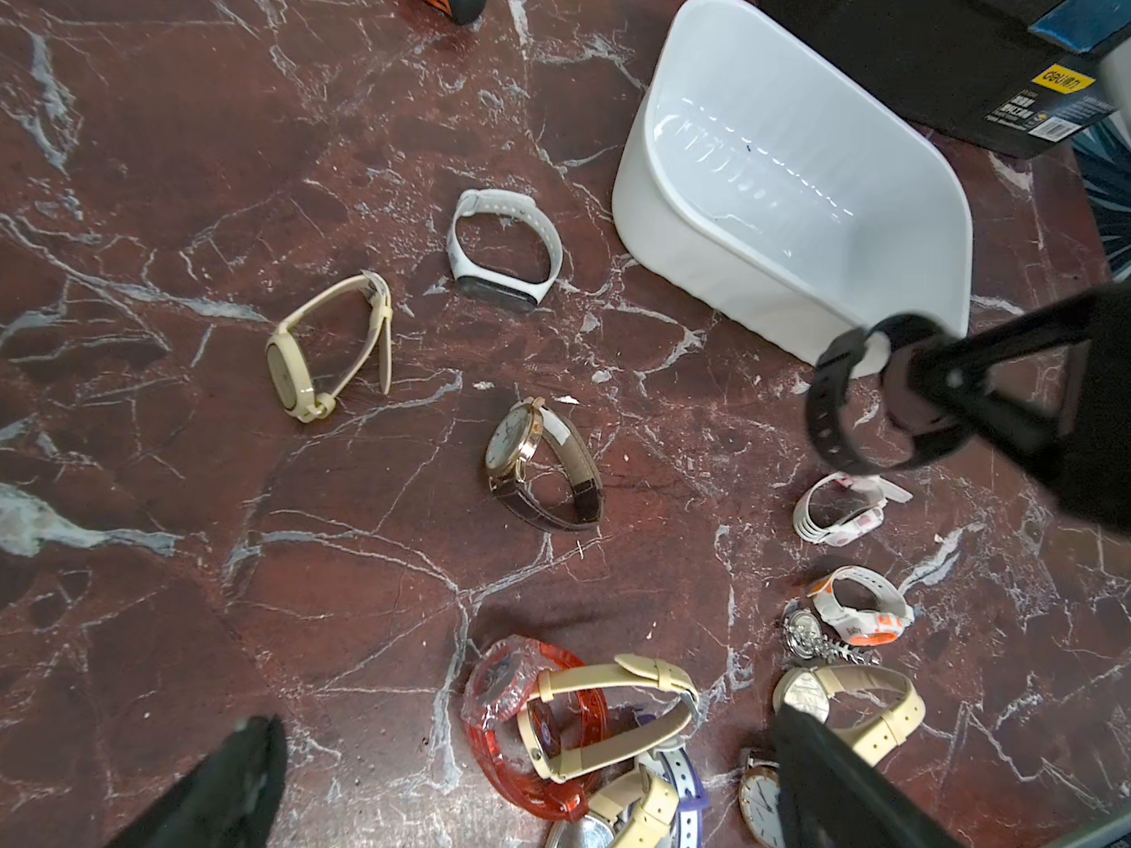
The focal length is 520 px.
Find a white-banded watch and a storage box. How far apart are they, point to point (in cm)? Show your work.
White-banded watch: pixel (500, 251), depth ≈ 30.5 cm
Storage box: pixel (695, 257), depth ≈ 30.1 cm
Difference across the image ≈ 11.2 cm
Depth difference = 30.5 - 30.1 = 0.4 cm
Distance = √(difference across the image² + depth difference²) = √(11.2² + 0.4²) = 11.2 cm
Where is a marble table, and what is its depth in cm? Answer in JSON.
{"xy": [26, 378], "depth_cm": 21.8}
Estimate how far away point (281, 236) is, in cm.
26.5
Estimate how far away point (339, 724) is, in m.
0.23
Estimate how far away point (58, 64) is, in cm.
24.7
